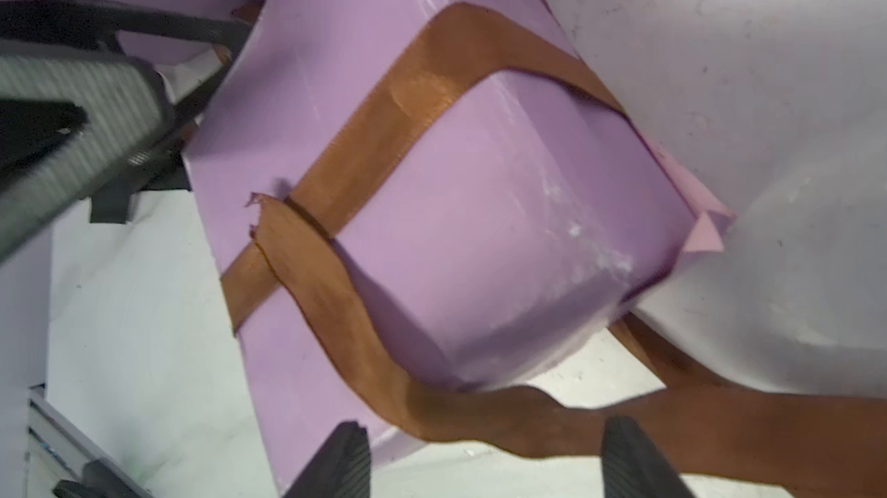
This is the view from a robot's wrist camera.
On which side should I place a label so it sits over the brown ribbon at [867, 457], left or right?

Right.

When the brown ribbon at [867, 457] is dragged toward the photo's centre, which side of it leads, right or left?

Left.

